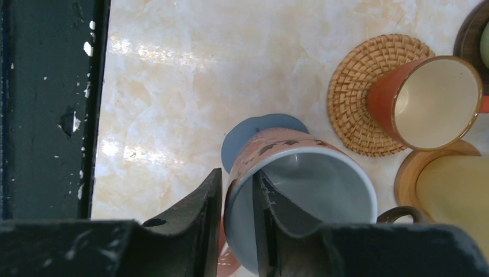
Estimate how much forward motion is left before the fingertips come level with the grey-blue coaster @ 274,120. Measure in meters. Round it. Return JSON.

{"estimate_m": 0.08}

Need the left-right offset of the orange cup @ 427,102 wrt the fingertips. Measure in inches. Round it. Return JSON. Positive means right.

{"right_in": 6}

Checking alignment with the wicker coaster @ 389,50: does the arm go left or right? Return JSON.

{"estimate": "right"}

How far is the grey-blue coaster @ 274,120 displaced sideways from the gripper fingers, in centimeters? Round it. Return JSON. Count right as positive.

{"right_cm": 3}

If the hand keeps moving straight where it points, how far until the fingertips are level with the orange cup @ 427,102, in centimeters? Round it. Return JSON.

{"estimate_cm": 7}

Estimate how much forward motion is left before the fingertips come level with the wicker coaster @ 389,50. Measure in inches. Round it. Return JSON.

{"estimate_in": 4}

